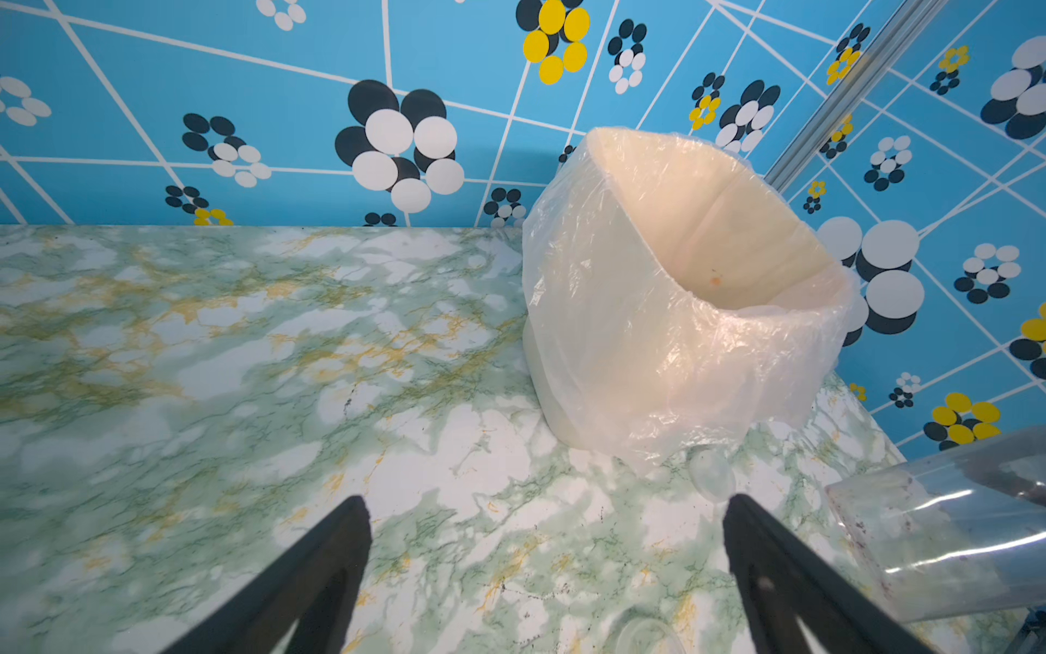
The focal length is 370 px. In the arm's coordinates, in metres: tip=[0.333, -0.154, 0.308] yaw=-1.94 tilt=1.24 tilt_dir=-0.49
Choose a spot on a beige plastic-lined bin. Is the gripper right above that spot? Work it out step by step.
Beige plastic-lined bin: at (622, 350)
Where the gripper would land: (427, 624)
Gap right in the picture ≈ 0.081 m
Gap up in the picture ≈ 0.117 m
Picture right, in the arm's axes = (cos(yaw), sin(yaw)) = (cos(-1.94), sin(-1.94)) = (-0.361, -0.933)
Picture up, in the arm's axes = (-sin(yaw), cos(yaw)) = (0.933, -0.361)
Move = gap right × picture right + gap up × picture up = 0.081 × (-0.361, -0.933) + 0.117 × (0.933, -0.361) = (0.080, -0.118) m
Goal = tip + move = (0.333, -0.154) + (0.080, -0.118) = (0.413, -0.272) m
Length of the move = √(0.080² + (-0.118)²) = 0.143 m
Lined up (within 0.02 m)? 0.143 ≥ 0.02, so no
